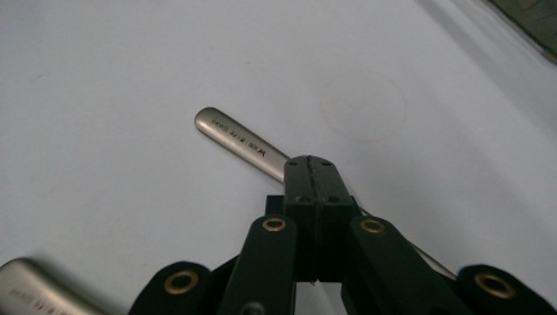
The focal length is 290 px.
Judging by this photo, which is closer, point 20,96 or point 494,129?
point 494,129

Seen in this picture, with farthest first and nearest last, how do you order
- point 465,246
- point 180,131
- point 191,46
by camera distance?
point 191,46, point 180,131, point 465,246

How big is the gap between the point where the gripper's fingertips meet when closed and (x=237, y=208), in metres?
0.029

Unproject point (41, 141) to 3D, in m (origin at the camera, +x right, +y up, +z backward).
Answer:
(-0.113, 0.008, -0.135)

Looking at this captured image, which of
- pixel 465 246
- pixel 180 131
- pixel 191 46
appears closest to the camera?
pixel 465 246

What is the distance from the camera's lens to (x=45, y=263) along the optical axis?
11.3cm

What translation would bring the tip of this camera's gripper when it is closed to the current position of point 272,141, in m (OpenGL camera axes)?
(-0.011, 0.016, -0.015)

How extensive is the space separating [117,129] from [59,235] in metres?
0.051

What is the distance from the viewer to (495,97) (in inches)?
5.07

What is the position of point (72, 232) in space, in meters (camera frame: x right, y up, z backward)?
(-0.085, -0.031, -0.117)

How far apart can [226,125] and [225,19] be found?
0.070m

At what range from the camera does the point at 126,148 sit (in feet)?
0.430

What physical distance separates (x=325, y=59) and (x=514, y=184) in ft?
0.321

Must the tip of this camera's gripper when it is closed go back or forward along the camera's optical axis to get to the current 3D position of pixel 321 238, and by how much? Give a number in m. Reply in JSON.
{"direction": "back", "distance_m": 0.041}

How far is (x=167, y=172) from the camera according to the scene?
0.125 meters

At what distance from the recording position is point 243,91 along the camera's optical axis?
0.456 ft

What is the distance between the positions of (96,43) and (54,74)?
0.027 meters

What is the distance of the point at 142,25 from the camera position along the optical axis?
0.529 ft

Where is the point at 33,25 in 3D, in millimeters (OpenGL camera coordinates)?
(-143, 78, -167)

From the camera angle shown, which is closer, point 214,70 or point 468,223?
point 468,223

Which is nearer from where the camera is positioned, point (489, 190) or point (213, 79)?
point (489, 190)

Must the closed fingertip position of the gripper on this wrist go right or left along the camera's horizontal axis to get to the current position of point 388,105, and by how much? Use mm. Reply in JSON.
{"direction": "right", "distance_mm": 42}

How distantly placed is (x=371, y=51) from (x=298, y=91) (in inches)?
1.71

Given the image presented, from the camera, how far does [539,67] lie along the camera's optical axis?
0.134 metres

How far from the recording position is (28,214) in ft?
0.399

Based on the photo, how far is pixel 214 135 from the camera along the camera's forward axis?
0.130 m
